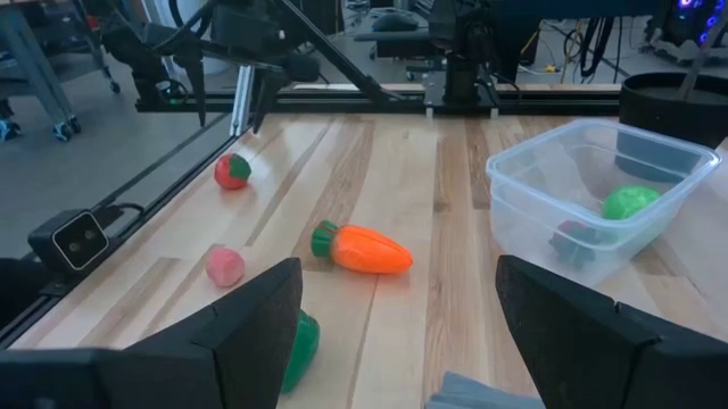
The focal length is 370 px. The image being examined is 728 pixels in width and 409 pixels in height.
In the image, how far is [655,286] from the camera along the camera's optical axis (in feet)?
0.987

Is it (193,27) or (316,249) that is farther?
(193,27)

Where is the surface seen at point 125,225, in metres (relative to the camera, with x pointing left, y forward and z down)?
(0.266, 0.411, 0.022)

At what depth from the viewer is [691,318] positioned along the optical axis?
0.274 m

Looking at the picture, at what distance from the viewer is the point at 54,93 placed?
9.847 ft

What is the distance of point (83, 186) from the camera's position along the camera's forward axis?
238.7cm

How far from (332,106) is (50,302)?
1.617ft

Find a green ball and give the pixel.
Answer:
(629, 203)

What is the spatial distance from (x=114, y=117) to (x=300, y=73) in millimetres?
3863

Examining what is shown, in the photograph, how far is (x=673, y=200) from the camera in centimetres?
26.0

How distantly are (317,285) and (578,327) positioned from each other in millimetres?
268

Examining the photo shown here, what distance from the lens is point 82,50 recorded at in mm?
3609

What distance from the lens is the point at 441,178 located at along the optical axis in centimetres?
46.2

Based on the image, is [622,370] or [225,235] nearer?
[622,370]

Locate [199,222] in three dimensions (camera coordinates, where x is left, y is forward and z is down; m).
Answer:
(0.184, 0.412, 0.018)

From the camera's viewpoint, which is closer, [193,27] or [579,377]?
[579,377]

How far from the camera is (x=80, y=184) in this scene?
2420 mm

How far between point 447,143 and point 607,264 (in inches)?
11.98
